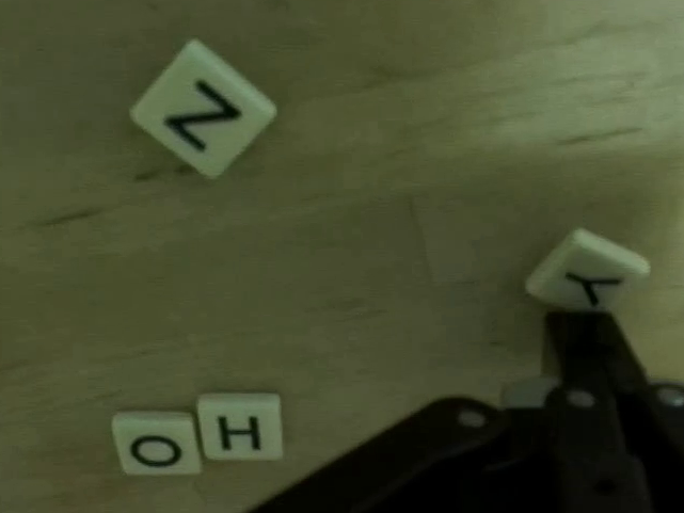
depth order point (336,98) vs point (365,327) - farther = point (365,327)
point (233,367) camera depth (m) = 0.180
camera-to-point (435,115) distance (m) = 0.144
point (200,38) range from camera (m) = 0.139
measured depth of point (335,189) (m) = 0.154
